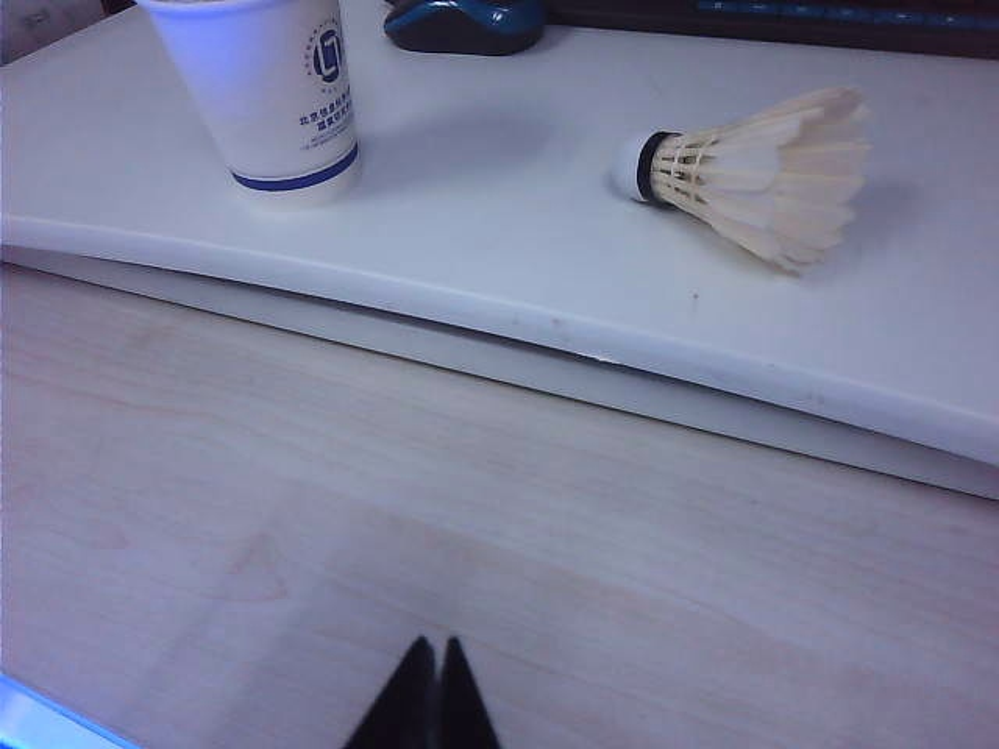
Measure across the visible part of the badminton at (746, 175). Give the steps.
Real span ≈ 4.9 cm
Endpoints: (733, 124), (770, 263)
Span in the image = √((770 - 733)² + (263 - 124)²) = 144 px
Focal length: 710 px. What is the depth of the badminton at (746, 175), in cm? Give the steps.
Distance from the camera = focal length · real span / span in the image = 710 · 4.9 / 144 = 24.2 cm
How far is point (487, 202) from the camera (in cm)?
29.8
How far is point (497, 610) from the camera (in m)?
0.23
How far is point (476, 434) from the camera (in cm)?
28.9
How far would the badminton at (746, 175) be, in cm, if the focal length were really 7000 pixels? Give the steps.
Distance from the camera = focal length · real span / span in the image = 7000 · 4.9 / 144 = 238.2 cm
